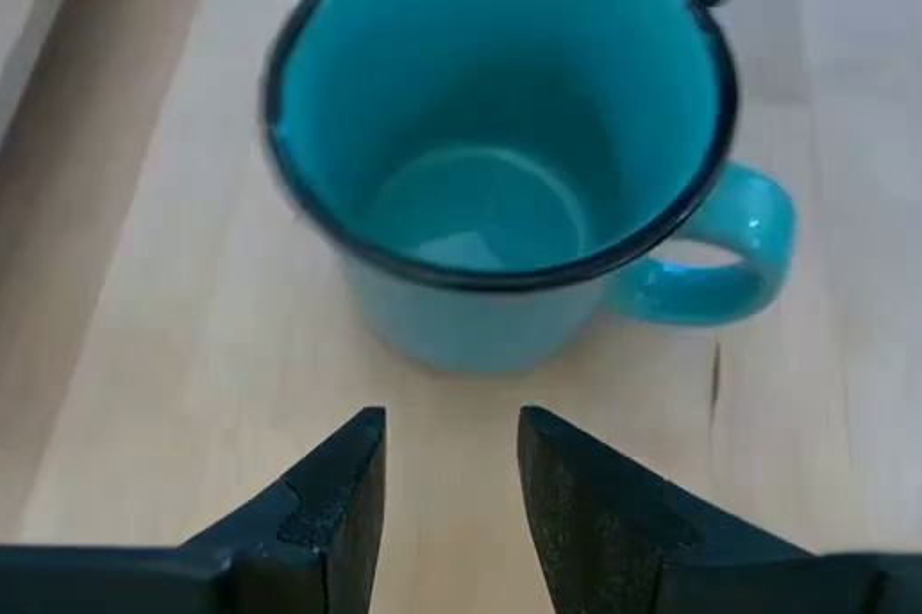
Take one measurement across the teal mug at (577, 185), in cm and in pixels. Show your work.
Actual span: about 12.1 cm
Opposite edges: (286, 185), (778, 185)
Apparent span = 778 - 286 = 492 px
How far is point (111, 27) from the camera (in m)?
0.284
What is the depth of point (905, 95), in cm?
24.0
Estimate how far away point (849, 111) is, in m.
0.239
